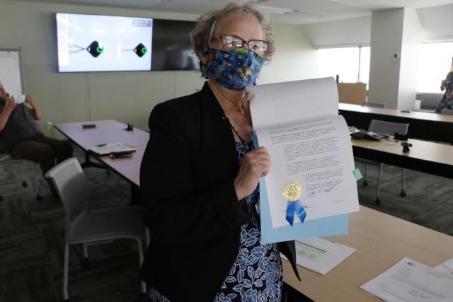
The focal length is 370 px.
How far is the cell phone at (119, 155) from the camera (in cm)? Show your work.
Opposite edges: (110, 155), (132, 153)
Physical size across the line of sight ≈ 18.4 cm
Apparent size = √((132 - 110)² + (155 - 153)²) = 22 px
Distance = focal length · physical size / apparent size = 370 · 18.4 / 22 = 309.5 cm
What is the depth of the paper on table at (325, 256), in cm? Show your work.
Opposite edges: (294, 242), (346, 258)
Physical size across the line of sight ≈ 20.6 cm
Apparent size = √((346 - 294)² + (258 - 242)²) = 54 px
Distance = focal length · physical size / apparent size = 370 · 20.6 / 54 = 141.1 cm
